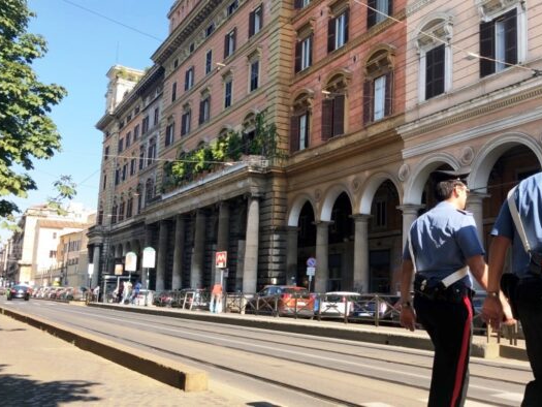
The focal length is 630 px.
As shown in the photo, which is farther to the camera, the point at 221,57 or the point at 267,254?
the point at 221,57

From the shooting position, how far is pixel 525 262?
10.5 ft

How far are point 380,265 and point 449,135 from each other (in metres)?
11.0

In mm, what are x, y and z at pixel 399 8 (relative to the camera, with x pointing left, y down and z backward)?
(-5552, -8445, -26879)

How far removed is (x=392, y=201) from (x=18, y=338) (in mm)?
21426

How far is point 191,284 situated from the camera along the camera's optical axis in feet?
140

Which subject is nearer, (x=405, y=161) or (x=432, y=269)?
(x=432, y=269)

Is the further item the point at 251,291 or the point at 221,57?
the point at 221,57

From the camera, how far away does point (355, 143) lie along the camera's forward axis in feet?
93.0

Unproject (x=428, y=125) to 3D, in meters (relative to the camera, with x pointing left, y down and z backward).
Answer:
(-6.11, -3.02, -23.93)

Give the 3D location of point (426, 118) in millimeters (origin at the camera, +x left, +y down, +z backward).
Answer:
(-6020, -3291, -23883)

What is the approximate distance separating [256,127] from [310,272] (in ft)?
36.0

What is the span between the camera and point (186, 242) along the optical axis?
47.8m

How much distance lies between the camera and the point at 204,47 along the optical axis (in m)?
47.5

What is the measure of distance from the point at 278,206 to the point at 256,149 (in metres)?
3.64

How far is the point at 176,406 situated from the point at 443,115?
1925 centimetres

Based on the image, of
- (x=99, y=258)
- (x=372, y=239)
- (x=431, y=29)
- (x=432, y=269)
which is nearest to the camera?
(x=432, y=269)

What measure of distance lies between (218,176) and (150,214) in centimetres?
1632

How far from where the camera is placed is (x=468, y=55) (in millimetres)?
22201

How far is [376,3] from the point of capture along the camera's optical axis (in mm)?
28744

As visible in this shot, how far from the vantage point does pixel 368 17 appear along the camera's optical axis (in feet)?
95.4

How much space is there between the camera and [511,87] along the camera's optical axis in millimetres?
19959

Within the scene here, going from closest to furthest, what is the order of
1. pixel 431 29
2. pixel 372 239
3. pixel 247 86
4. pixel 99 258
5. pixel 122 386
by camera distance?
pixel 122 386, pixel 431 29, pixel 372 239, pixel 247 86, pixel 99 258
